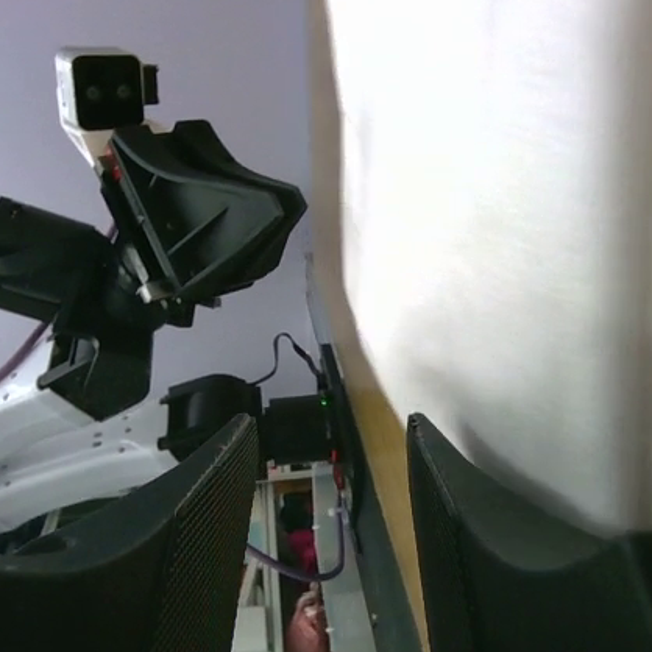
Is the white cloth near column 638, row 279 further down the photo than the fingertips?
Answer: no
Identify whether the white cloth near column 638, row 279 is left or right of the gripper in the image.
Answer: right
